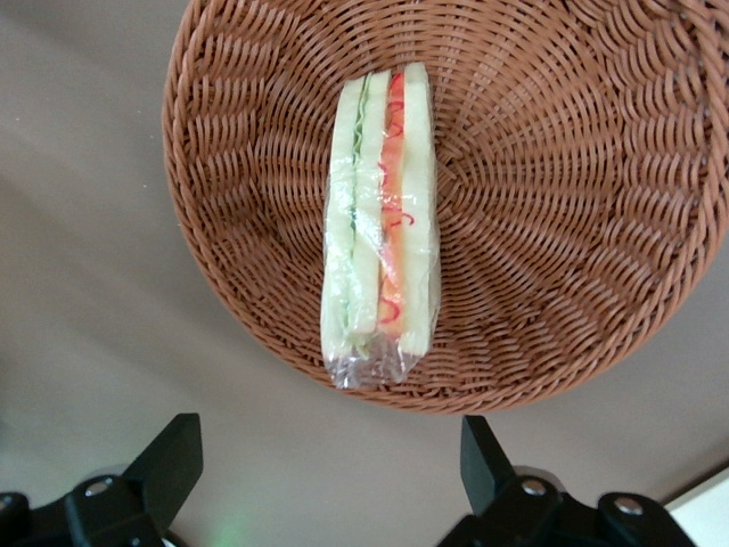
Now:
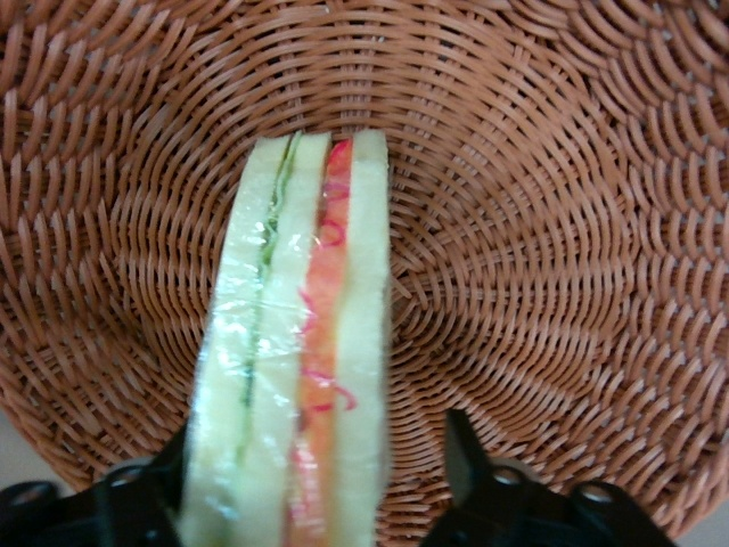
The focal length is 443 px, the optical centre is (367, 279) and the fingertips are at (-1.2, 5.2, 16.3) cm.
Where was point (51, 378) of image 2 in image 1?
[231, 260]
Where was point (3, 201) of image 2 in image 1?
[202, 143]
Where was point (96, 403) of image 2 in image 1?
[256, 278]
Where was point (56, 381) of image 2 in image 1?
[233, 262]
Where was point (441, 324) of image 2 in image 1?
[479, 196]
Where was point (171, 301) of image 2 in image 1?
[296, 206]
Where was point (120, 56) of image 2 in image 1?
[258, 44]
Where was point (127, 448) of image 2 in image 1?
[277, 307]
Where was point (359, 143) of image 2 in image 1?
[408, 72]
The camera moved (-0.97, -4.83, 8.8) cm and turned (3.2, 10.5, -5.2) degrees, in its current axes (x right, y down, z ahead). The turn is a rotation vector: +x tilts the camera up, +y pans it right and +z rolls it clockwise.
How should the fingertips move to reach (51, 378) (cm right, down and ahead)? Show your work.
Same point in image 1: (231, 260)
Lens distortion: small
Corrected for the turn = (231, 260) rotated by (-3.2, -10.5, 5.2) degrees = (138, 267)
Parallax in y = 267 - 378 = -111 px
Pixels from centre = 267 - 279 = -12 px
Depth = (focal length × move down - pixels from centre × move ahead) / parallax = (443 × (-4.83) - (-12) × 8.8) / (-111) = (-2139.69 - (-105.6)) / (-111) = -2034.09 / (-111) = 18.3 cm
Right of the camera = (x - centre x) × depth / focal length = (51 - 367) × 18.3 / 443 = -13.1 cm
Down from the camera = (y - centre y) × depth / focal length = (378 - 279) × 18.3 / 443 = 4.1 cm
Offset = (right, down, depth) - fingertips = (-13.1, 4.1, 18.3) - (-1.2, 5.2, 16.3) = (-11.9, -1.1, 2.0) cm
Between the fingers? no
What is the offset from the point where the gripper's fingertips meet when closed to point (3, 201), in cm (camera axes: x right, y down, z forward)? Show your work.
Same point in image 1: (202, 143)
Lens distortion: small
Corrected for the turn = (202, 143) rotated by (-3.2, -10.5, 5.2) degrees = (119, 140)
Parallax in x = 119 - 3 = 116 px
Pixels from centre = 119 - 367 = -248 px
Depth = (focal length × move right - pixels from centre × move ahead) / parallax = (443 × (-0.97) - (-248) × 8.8) / 116 = (-429.71 - (-2182.4)) / 116 = 1752.69 / 116 = 15.1 cm
Right of the camera = (x - centre x) × depth / focal length = (3 - 367) × 15.1 / 443 = -12.4 cm
Down from the camera = (y - centre y) × depth / focal length = (201 - 279) × 15.1 / 443 = -2.7 cm
Offset = (right, down, depth) - fingertips = (-12.4, -2.7, 15.1) - (-1.2, 5.2, 16.3) = (-11.2, -7.9, -1.2) cm
Between the fingers? no
